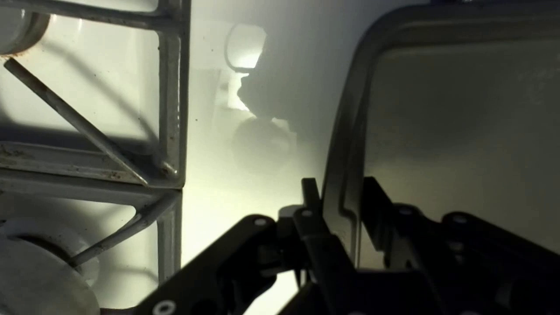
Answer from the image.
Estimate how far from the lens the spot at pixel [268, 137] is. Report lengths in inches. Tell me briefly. Approximately 8.9 inches.
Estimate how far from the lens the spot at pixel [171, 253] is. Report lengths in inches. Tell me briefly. Approximately 10.3 inches.
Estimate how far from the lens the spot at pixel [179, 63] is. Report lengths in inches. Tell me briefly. Approximately 7.8 inches.
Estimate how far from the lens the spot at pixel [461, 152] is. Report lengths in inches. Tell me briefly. Approximately 8.0 inches.
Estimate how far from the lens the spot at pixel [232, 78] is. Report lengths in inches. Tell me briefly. Approximately 8.2 inches.
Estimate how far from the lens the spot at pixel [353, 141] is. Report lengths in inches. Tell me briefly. Approximately 6.2 inches.
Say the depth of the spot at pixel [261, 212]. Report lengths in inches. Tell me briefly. 10.0 inches.
